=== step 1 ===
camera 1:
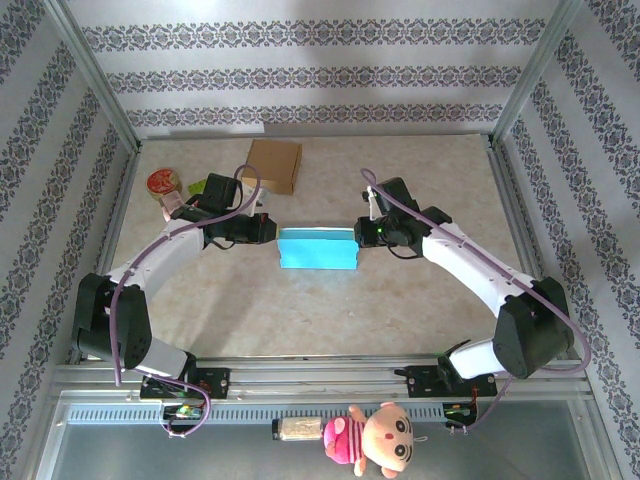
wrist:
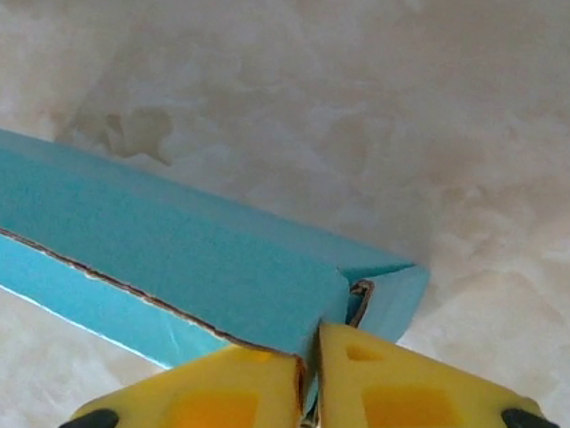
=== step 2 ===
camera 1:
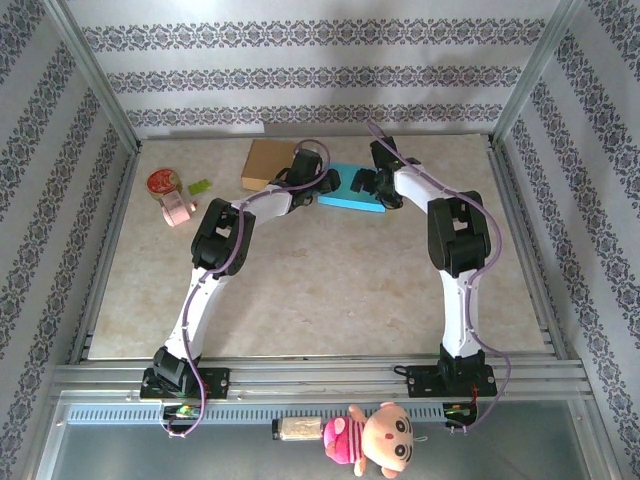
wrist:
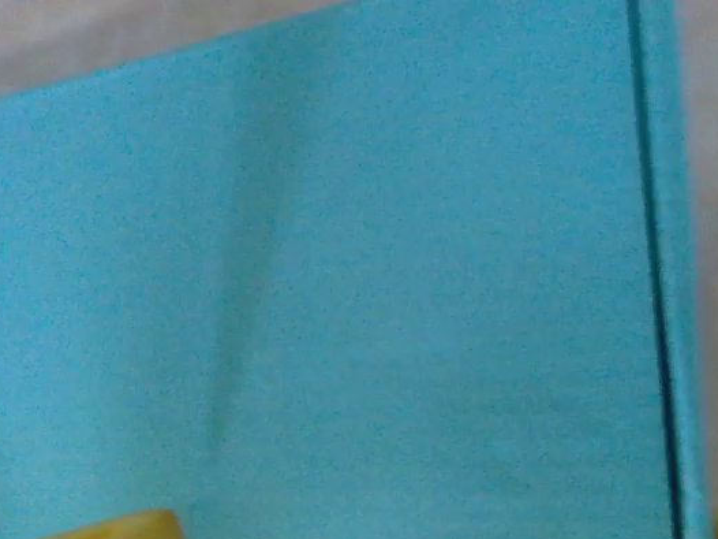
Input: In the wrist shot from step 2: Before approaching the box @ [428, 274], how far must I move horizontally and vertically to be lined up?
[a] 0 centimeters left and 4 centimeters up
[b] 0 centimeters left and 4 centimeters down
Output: a
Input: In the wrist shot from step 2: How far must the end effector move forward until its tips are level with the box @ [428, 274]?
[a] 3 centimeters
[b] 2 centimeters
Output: a
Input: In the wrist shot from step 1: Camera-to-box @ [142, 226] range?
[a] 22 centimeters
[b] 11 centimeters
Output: b
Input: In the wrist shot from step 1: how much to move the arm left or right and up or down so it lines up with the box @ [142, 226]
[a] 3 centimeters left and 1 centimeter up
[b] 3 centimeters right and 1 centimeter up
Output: a
